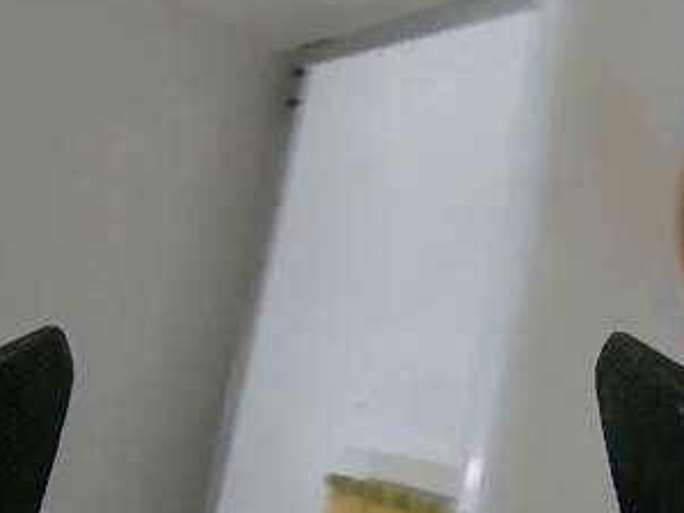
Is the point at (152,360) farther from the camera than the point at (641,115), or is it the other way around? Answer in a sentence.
Between the point at (152,360) and the point at (641,115), the object deeper in the scene is the point at (152,360).

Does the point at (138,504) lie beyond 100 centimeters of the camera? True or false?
false

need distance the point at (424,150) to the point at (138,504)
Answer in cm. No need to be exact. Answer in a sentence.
Between the point at (424,150) and the point at (138,504), the distance is 39 centimeters.

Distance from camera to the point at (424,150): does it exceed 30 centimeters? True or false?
true

